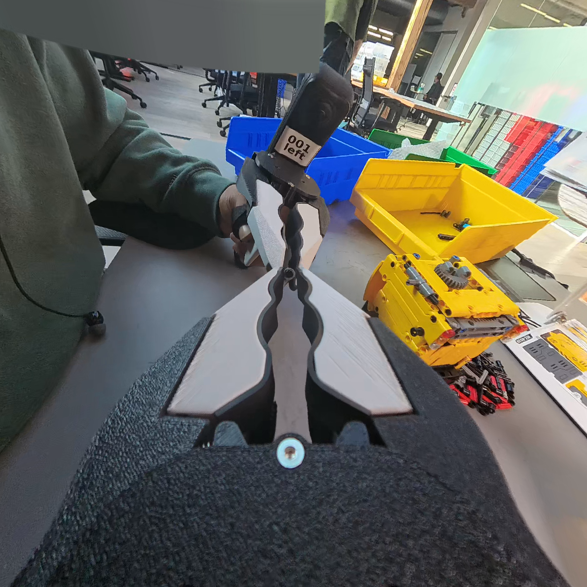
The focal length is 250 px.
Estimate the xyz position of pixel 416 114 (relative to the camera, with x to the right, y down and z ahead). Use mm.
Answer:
(1685, -2447, 3372)

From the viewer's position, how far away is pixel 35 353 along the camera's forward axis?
0.176 m

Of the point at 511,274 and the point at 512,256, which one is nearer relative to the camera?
the point at 511,274

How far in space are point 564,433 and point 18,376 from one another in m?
0.471

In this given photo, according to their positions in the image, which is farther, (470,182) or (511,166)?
(511,166)

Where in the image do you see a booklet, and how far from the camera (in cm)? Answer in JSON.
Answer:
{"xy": [555, 359], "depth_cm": 30.6}

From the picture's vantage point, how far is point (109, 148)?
0.291m

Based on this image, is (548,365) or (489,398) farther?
(548,365)

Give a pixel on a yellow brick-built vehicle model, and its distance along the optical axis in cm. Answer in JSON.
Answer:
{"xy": [429, 308], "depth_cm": 19.1}

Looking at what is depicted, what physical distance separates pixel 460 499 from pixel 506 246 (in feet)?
1.861

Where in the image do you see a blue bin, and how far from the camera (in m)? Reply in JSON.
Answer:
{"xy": [343, 159], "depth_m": 0.433}

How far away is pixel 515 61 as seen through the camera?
12.325 feet

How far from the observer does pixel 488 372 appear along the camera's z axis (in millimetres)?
278

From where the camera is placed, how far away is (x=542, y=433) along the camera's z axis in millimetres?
242

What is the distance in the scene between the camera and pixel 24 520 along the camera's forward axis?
137 millimetres

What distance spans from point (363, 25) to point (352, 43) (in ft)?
0.285

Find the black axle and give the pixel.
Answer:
(289, 272)

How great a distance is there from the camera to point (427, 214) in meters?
0.569

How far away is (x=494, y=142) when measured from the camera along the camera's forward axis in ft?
13.793

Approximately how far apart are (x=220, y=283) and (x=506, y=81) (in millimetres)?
5976

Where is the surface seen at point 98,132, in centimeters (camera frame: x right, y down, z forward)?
(-21.8, -18.0, 27.5)
